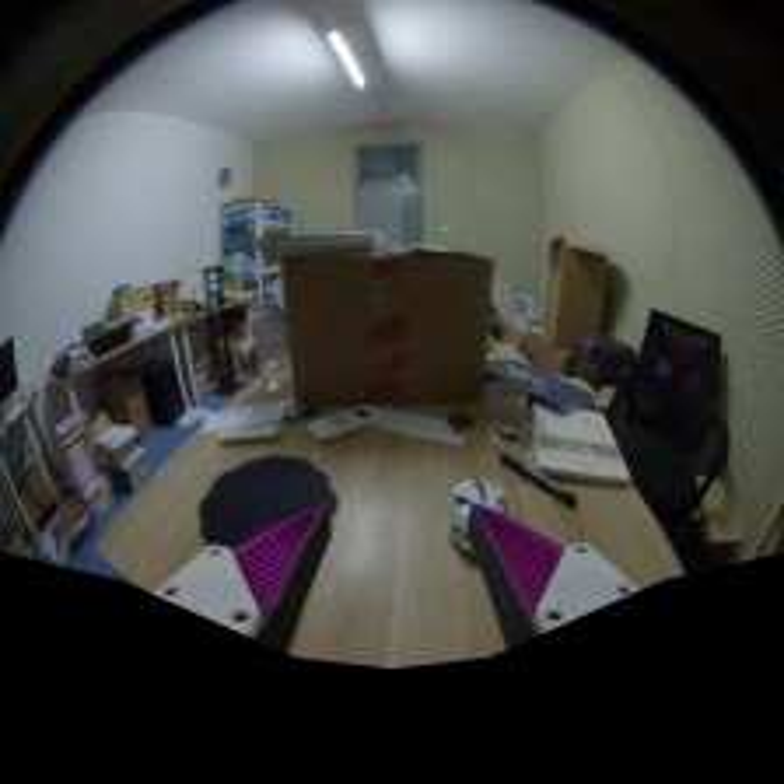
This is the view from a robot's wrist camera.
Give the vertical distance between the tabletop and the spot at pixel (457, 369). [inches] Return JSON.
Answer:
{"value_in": 3.0}
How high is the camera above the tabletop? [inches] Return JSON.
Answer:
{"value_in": 11.4}
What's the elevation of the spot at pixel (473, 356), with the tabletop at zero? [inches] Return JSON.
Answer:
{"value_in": 4.0}
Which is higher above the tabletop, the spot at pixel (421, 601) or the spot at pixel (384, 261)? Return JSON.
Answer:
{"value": "spot at pixel (384, 261)"}
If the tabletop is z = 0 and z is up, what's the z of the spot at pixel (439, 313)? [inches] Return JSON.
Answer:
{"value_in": 7.6}
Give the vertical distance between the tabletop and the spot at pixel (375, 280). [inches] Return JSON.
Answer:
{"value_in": 10.1}
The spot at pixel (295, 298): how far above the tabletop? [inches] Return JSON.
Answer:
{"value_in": 9.1}
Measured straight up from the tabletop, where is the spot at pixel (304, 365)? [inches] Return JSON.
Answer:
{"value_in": 3.6}
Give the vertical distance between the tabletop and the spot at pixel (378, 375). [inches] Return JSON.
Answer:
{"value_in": 2.6}
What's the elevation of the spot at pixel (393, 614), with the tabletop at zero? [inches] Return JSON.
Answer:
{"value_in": 0.0}
